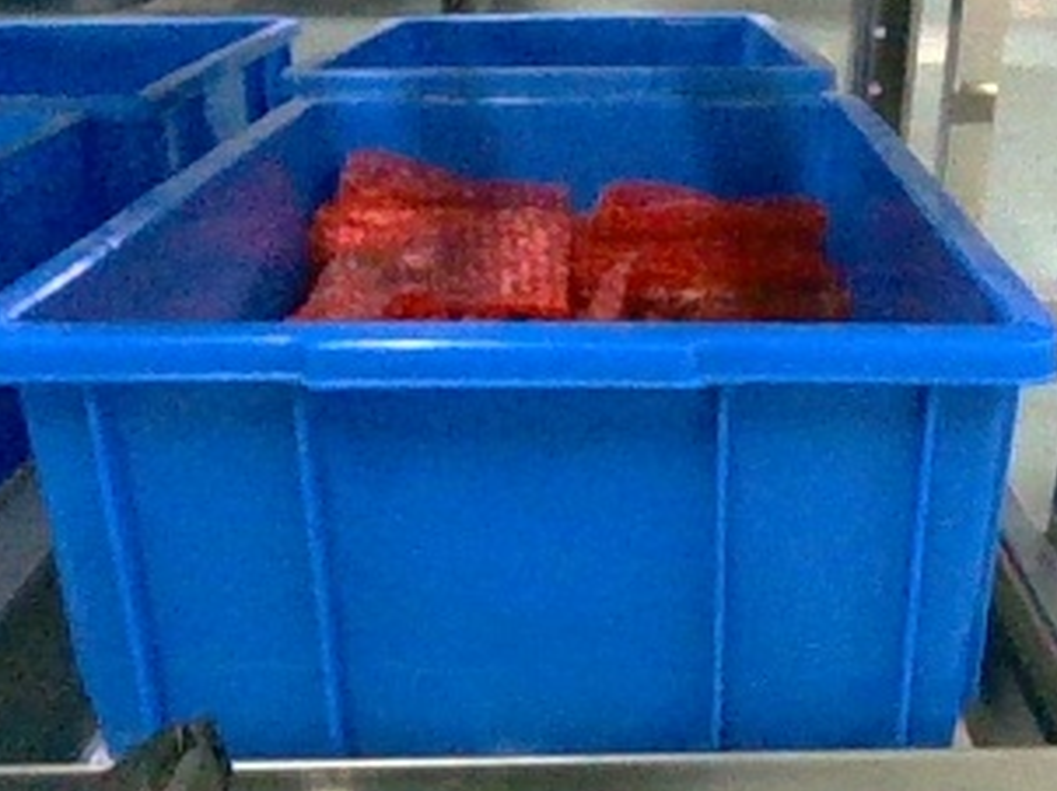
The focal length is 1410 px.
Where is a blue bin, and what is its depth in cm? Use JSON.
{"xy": [344, 537], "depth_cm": 46.3}
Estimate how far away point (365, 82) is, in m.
0.88
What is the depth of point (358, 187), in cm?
83.6
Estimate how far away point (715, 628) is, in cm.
47.9
